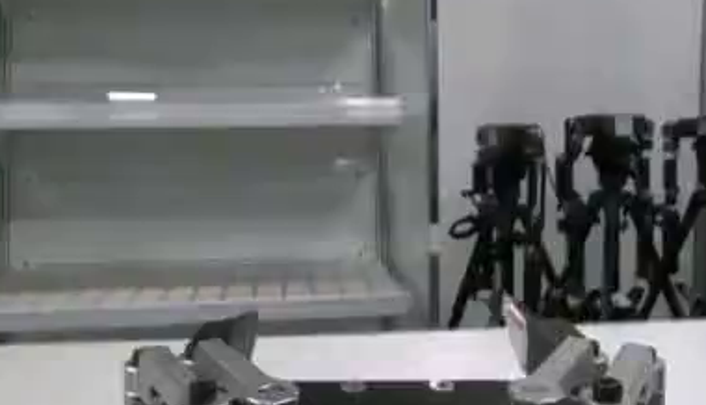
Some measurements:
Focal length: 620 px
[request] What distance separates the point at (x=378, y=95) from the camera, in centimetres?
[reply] 157.6 cm
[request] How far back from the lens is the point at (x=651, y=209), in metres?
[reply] 1.491 m
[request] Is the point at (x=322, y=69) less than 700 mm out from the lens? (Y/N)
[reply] N
